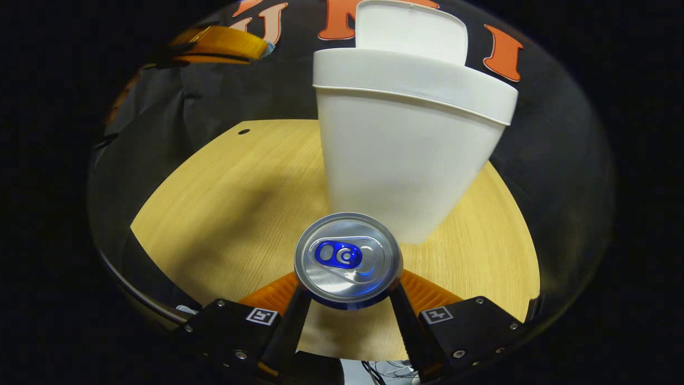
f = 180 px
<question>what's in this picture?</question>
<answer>A fisheye view of a silver-topped can with a blue tab between two gripper fingers, in front of a white plastic bin on a light wood surface, with orange letters on a dark backdrop.</answer>
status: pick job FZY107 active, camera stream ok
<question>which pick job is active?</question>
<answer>The active pick job is FZY107.</answer>
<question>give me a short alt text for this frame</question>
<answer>Wrist camera view of a gripper at a drink can, with a white bin on a wooden table behind it.</answer>
<question>What margin of depth does the desk at 231,206 have over the spot at 247,256? No need to be exact.</question>
<answer>~3 inches</answer>
